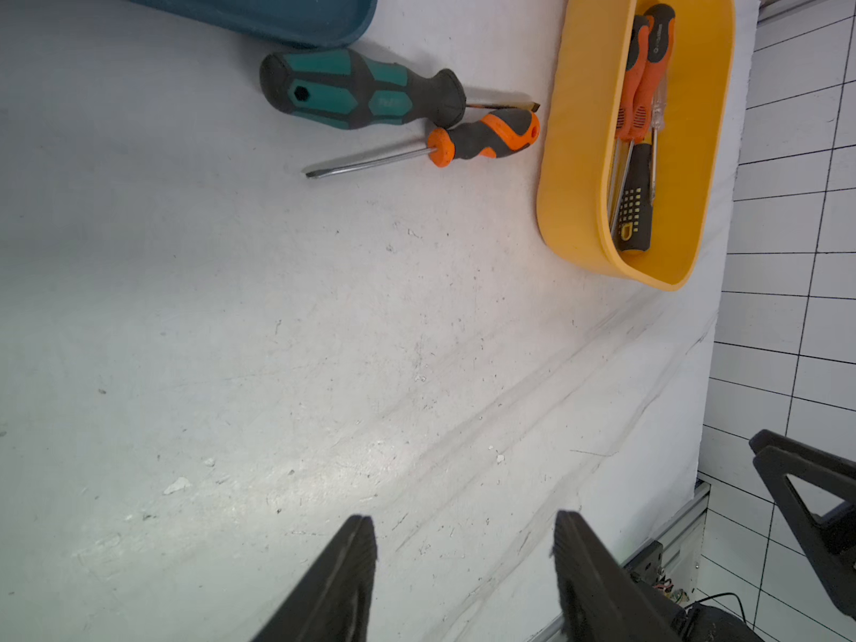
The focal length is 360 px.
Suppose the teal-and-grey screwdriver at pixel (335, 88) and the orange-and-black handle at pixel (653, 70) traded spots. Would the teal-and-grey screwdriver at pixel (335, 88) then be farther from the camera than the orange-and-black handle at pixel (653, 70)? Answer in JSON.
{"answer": "yes"}
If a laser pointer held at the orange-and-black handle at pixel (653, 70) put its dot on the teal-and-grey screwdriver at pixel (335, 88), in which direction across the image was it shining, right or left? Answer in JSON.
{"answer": "left"}
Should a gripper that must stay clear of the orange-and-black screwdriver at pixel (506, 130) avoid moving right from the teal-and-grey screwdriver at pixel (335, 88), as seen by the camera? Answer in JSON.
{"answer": "yes"}
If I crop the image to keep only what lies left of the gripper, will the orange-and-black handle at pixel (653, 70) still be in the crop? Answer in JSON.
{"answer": "no"}
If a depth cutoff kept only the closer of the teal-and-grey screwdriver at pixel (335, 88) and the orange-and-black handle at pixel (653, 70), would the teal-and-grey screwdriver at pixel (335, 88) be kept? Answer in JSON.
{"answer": "yes"}
